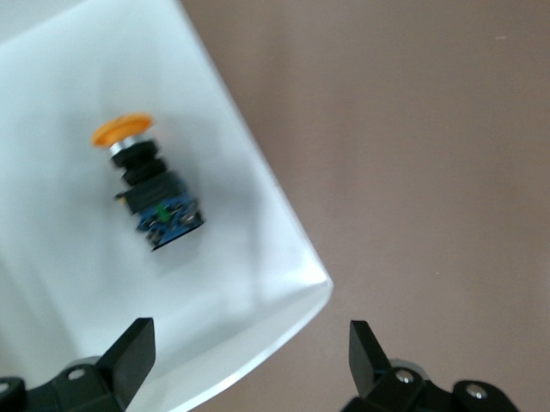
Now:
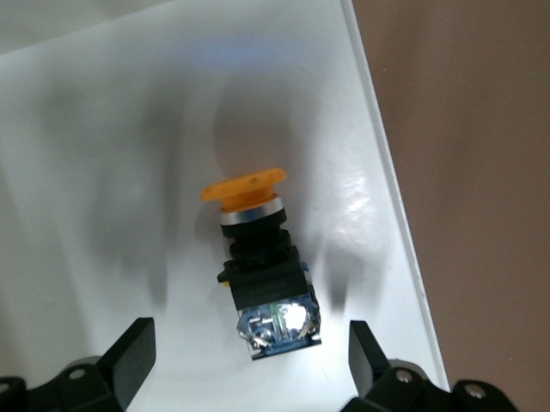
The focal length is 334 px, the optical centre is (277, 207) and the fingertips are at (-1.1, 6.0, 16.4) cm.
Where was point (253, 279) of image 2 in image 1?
[139, 189]
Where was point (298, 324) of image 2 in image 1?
[181, 216]
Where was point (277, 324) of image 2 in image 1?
[165, 220]
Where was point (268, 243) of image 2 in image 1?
[145, 162]
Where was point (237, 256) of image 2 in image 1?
[124, 175]
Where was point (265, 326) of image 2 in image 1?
[157, 223]
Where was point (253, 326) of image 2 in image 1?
[148, 224]
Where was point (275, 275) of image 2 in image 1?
[154, 182]
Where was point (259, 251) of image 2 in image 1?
[140, 168]
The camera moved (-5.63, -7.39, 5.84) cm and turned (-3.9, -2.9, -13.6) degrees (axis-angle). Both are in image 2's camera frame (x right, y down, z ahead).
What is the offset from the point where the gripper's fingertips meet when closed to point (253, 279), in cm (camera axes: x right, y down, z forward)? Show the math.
In image 1: (139, 189)
Lens distortion: small
Without the rotation = (139, 189) rotated by (3.9, 2.9, 13.6) degrees = (168, 137)
Disparity in y = 137 - 279 = -142 px
Pixels from centre = 137 - 207 = -70 px
Depth = (focal length * move down - pixels from centre * move ahead) / disparity = (334 * (-7.39) - (-70) * 5.84) / (-142) = (-2468.26 - (-408.8)) / (-142) = -2059.46 / (-142) = 14.5 cm
Right of the camera = (x - centre x) * depth / focal length = (253 - 277) * 14.5 / 334 = -1.0 cm
Down from the camera = (y - centre y) * depth / focal length = (279 - 207) * 14.5 / 334 = 3.1 cm
Offset = (right, down, depth) - fingertips = (-1.0, 3.1, 14.5) - (-1.1, 6.0, 16.4) = (0.1, -2.9, -1.9) cm
Is that point where the fingertips would close? no
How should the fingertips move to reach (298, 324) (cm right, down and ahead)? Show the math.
In image 1: (181, 216)
Lens distortion: small
Without the rotation = (181, 216) rotated by (3.9, 2.9, 13.6) degrees = (202, 173)
Disparity in y = 173 - 324 = -151 px
Pixels from centre = 173 - 207 = -34 px
Depth = (focal length * move down - pixels from centre * move ahead) / disparity = (334 * (-7.39) - (-34) * 5.84) / (-151) = (-2468.26 - (-198.56)) / (-151) = -2269.7 / (-151) = 15.0 cm
Right of the camera = (x - centre x) * depth / focal length = (298 - 277) * 15.0 / 334 = 0.9 cm
Down from the camera = (y - centre y) * depth / focal length = (324 - 207) * 15.0 / 334 = 5.3 cm
Offset = (right, down, depth) - fingertips = (0.9, 5.3, 15.0) - (-1.1, 6.0, 16.4) = (2.0, -0.7, -1.4) cm
Is that point where the fingertips would close? maybe
